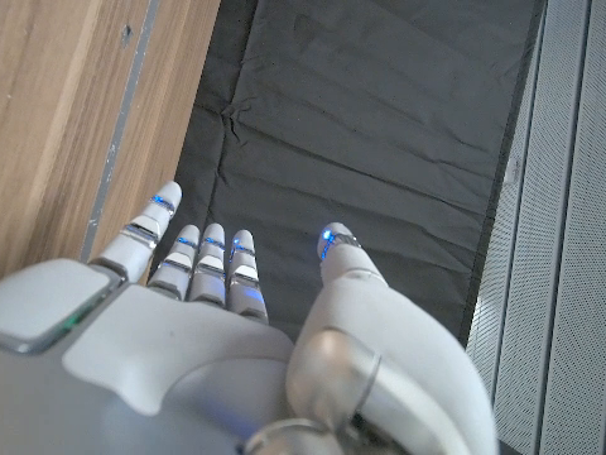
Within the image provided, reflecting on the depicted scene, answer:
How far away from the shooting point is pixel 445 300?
0.83m

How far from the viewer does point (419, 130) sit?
0.81m

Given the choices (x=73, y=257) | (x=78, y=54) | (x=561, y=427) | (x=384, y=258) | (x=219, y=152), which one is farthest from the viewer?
(x=561, y=427)

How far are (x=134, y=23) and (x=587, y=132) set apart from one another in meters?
1.80

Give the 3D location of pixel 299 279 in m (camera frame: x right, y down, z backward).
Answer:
(-0.012, 0.115, -0.668)

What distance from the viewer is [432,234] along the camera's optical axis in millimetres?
812

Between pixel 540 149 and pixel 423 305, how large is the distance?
1238 millimetres

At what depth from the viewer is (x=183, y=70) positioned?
390 mm

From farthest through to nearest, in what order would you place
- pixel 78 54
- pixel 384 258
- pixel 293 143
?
pixel 384 258, pixel 293 143, pixel 78 54

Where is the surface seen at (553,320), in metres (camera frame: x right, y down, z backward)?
(1.041, 0.366, -1.356)

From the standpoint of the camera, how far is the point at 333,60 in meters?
0.73

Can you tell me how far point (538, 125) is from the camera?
1600mm

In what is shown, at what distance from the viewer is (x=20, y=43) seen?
0.374ft

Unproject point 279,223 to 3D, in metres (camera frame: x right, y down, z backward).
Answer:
(-0.058, -0.009, -0.651)

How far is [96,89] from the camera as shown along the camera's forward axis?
0.18 meters

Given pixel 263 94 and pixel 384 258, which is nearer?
pixel 263 94

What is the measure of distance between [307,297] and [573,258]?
128.3 cm

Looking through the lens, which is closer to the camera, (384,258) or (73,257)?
(73,257)

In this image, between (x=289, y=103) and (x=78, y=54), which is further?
(x=289, y=103)

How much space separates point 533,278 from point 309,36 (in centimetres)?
143.7

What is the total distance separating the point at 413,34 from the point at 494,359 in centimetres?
144.7

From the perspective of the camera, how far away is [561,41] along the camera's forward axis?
5.267ft

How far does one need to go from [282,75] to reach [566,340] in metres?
1.47
